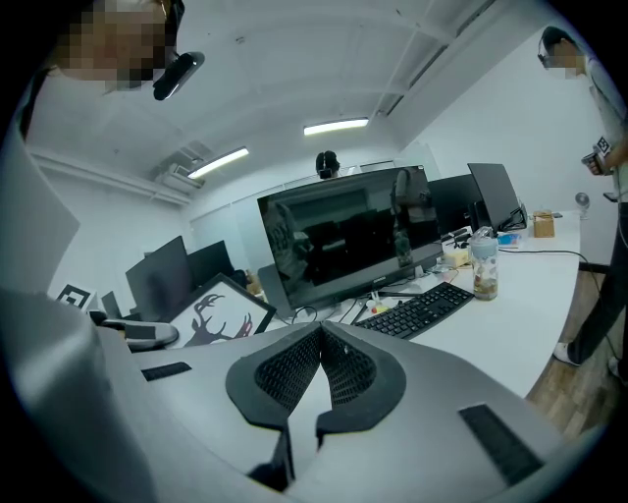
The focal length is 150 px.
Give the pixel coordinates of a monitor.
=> (343, 236)
